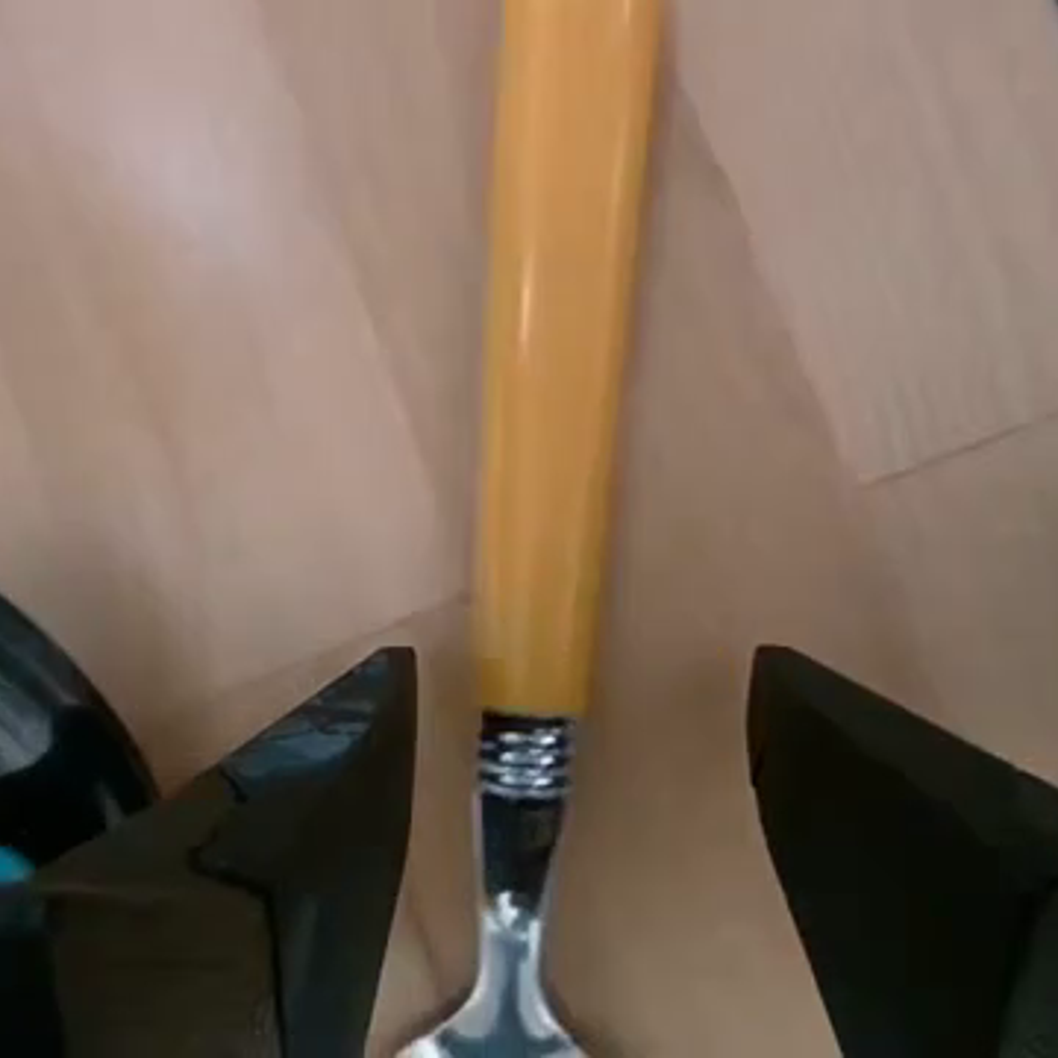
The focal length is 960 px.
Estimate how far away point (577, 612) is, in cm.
10.6
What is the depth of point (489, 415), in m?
0.11
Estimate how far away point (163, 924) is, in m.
0.04
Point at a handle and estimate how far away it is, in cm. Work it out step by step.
Pixel: (583, 236)
Endpoints: (490, 350), (622, 361)
Size in pixels = √((622 − 490)² + (361 − 350)²) = 132 px
Real size ≈ 1.5 cm
Distance from the camera = focal length × real size ÷ size in pixels = 960 × 1.5 ÷ 132 = 10.9 cm
